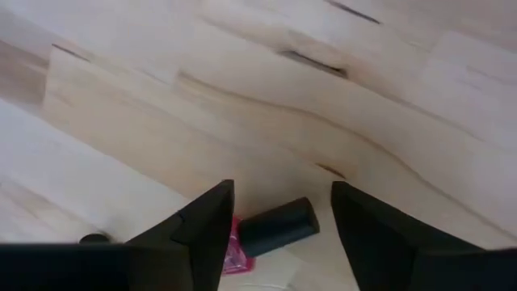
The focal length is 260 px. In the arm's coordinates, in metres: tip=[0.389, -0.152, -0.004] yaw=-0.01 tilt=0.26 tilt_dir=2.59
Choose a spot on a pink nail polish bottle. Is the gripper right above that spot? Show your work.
Pink nail polish bottle: pixel (235, 252)
Going straight down, the gripper lands at: (286, 185)
Offset right in the image: about -0.020 m
Offset up in the image: about -0.028 m
Image right, in the arm's axes = (cos(yaw), sin(yaw)) = (cos(-0.01), sin(-0.01)) = (1.000, -0.010)
Image up, in the arm's axes = (-sin(yaw), cos(yaw)) = (0.010, 1.000)
Move = offset right * image right + offset up * image up = -0.020 * (1.000, -0.010) + (-0.028) * (0.010, 1.000) = (-0.020, -0.028) m
Goal = tip + move = (0.389, -0.152) + (-0.020, -0.028) = (0.369, -0.180) m
Length of the move = sqrt((-0.020)^2 + (-0.028)^2) = 0.034 m
Lined up (within 0.02 m)? 0.034 >= 0.02, so no
